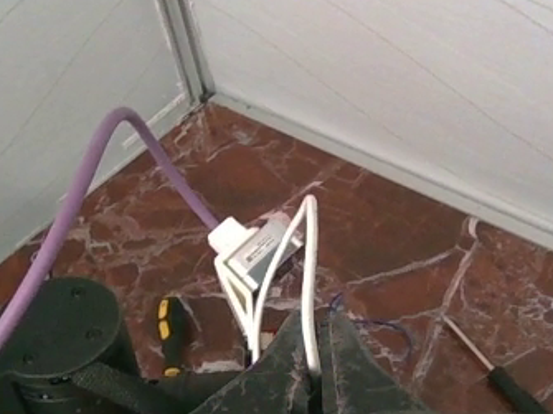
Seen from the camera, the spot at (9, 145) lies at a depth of 76.1cm.
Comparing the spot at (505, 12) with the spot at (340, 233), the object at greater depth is the spot at (340, 233).
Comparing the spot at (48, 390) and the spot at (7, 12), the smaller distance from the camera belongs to the spot at (48, 390).
